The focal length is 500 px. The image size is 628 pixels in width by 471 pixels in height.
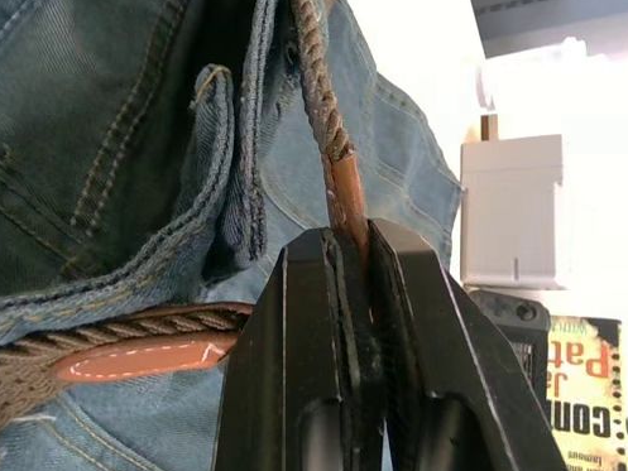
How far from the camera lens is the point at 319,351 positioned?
61mm

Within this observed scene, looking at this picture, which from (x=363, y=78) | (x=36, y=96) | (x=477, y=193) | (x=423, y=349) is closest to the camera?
(x=423, y=349)

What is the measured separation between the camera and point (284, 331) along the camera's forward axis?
6.4cm

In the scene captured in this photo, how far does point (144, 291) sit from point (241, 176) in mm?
33

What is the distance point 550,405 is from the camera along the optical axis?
0.576 m

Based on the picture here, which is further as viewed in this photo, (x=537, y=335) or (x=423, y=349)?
(x=537, y=335)

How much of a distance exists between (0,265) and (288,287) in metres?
0.103

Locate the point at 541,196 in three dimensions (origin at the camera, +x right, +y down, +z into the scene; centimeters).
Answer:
(27.9, -4.8, 60.4)

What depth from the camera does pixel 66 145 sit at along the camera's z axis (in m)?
0.153

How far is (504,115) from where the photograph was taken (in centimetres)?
73.5

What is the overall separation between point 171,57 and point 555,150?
552 mm

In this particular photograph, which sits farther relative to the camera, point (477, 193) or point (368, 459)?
point (477, 193)

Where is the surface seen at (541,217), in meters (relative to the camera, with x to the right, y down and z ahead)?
(0.277, -0.021, 0.600)

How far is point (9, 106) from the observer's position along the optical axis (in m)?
0.141

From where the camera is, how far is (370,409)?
63 mm

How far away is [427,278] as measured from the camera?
0.072m

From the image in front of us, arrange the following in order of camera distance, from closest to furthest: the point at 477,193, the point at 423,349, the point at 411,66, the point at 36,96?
the point at 423,349 → the point at 36,96 → the point at 411,66 → the point at 477,193

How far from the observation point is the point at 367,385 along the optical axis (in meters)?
0.062

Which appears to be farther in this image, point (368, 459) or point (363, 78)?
point (363, 78)

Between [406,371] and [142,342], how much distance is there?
2.02 inches

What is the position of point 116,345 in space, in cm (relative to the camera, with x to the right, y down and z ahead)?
(-3.6, 2.0, 9.2)

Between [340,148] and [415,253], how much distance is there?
0.026m

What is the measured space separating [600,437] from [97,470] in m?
0.552
